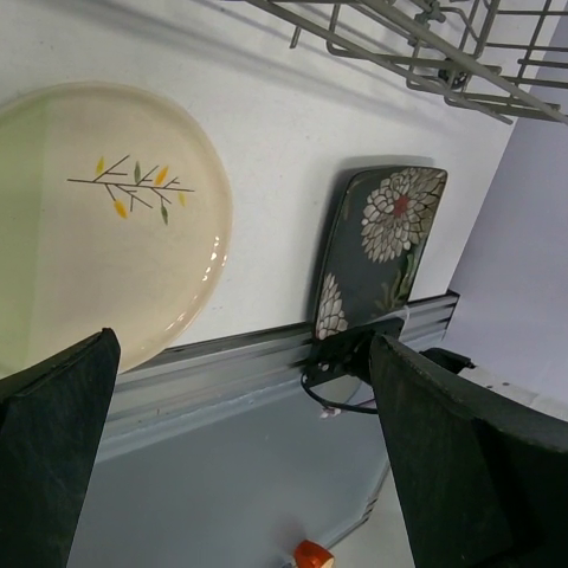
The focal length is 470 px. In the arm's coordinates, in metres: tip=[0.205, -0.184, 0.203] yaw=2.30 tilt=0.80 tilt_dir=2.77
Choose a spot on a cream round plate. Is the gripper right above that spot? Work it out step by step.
Cream round plate: pixel (79, 212)
Going straight down, the gripper lands at: (35, 190)
Gap right in the image ~ 0.023 m
Gap up in the image ~ -0.019 m
Image right, in the arm's axes = (cos(yaw), sin(yaw)) = (cos(2.30), sin(2.30)) = (-0.666, 0.746)
Image up, in the arm's axes = (-sin(yaw), cos(yaw)) = (-0.746, -0.666)
Move = gap right * image right + gap up * image up = 0.023 * (-0.666, 0.746) + (-0.019) * (-0.746, -0.666) = (-0.001, 0.030) m
New position = tip + move = (0.205, -0.184) + (-0.001, 0.030) = (0.204, -0.154) m
Length of the move = sqrt((-0.001)**2 + 0.030**2) = 0.030 m
Lined up (within 0.02 m)? 0.030 >= 0.02, so no
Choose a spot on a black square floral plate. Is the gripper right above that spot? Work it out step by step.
Black square floral plate: pixel (389, 204)
Going straight down, the gripper lands at: (35, 190)
Gap right in the image ~ 0.365 m
Gap up in the image ~ -0.099 m
Image right, in the arm's axes = (cos(yaw), sin(yaw)) = (cos(2.30), sin(2.30)) = (-0.666, 0.746)
Image up, in the arm's axes = (-sin(yaw), cos(yaw)) = (-0.746, -0.666)
Move = gap right * image right + gap up * image up = 0.365 * (-0.666, 0.746) + (-0.099) * (-0.746, -0.666) = (-0.169, 0.338) m
New position = tip + move = (0.205, -0.184) + (-0.169, 0.338) = (0.036, 0.154) m
Length of the move = sqrt((-0.169)**2 + 0.338**2) = 0.378 m
Lined up (within 0.02 m)? 0.378 >= 0.02, so no
